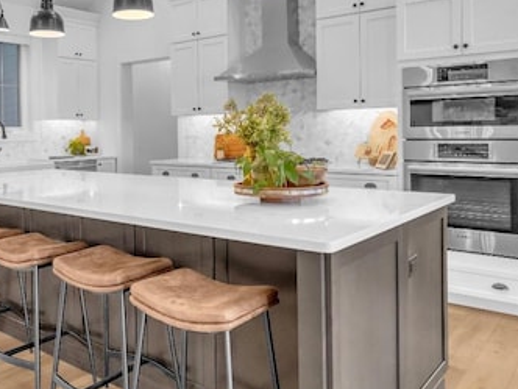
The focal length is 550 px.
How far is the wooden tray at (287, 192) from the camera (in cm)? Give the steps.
Opposite edges: (234, 193), (326, 193)
Physical span ≈ 38.7 cm
Span in the image = 326 − 234 = 92 px
Depth = focal length × physical span ÷ span in the image = 550 × 38.7 ÷ 92 = 231.4 cm
